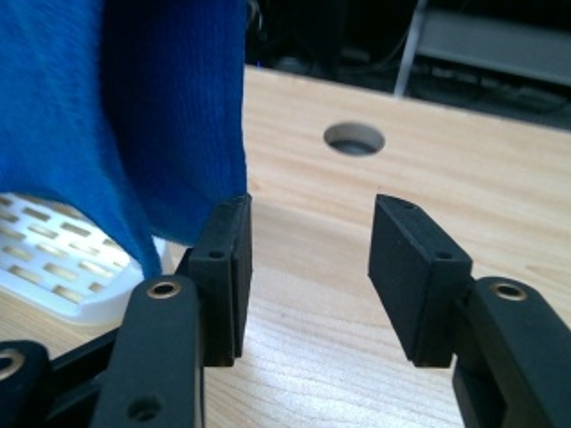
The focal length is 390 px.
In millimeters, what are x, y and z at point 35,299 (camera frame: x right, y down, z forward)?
(-122, 42, 187)

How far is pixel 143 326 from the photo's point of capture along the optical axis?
6.2 centimetres

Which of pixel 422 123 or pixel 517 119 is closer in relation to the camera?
pixel 422 123

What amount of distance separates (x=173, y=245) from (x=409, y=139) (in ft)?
0.678

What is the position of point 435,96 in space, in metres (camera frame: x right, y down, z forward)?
(0.641, -0.506, 1.680)

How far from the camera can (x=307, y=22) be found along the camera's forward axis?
168.7 cm

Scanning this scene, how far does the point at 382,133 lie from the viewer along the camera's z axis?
1.070 ft

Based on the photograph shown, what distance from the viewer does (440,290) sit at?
0.250 ft

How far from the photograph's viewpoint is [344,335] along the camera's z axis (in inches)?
7.69

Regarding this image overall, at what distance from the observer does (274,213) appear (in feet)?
0.842

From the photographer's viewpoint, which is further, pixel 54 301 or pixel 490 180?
pixel 490 180

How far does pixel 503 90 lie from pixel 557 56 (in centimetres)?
47.9

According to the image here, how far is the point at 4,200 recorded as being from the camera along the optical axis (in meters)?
0.242

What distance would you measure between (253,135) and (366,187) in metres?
0.105

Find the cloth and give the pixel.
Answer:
[62, 98]

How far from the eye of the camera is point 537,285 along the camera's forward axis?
8.66 inches

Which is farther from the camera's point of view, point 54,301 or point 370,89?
point 370,89

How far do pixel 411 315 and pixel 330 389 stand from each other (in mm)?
111
